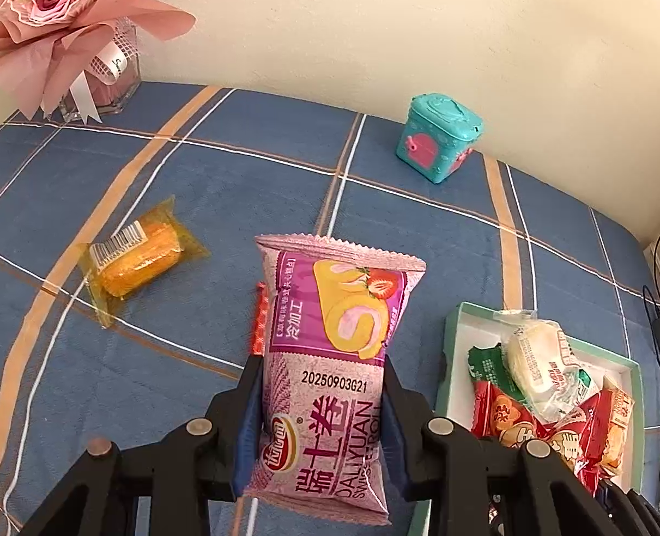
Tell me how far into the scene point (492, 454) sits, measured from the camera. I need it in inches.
about 2.7 in
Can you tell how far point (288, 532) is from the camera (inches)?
about 6.9 in
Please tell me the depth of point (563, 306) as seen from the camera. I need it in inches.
about 12.9 in
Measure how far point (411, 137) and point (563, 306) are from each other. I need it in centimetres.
about 27.3 cm
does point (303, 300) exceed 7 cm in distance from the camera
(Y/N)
Y
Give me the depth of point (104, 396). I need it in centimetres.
about 19.9 cm
